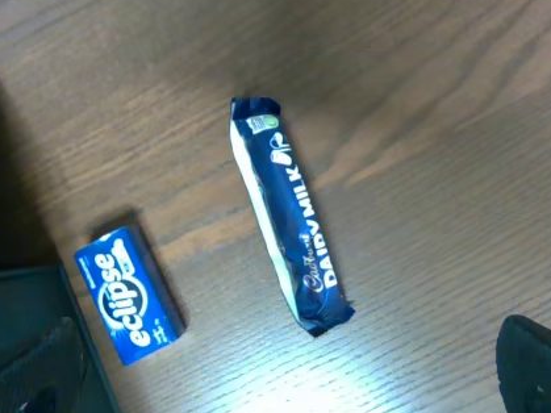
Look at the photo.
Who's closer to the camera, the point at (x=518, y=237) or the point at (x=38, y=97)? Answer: point at (x=518, y=237)
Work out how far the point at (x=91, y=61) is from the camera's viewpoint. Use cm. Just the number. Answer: 29.5
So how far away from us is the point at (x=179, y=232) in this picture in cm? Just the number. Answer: 28.3
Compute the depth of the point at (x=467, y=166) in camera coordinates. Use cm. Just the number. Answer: 26.2
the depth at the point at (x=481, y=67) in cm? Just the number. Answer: 26.2
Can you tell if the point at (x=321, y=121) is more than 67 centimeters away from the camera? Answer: no
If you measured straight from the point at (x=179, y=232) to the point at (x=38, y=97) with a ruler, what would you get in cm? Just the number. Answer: 14.0
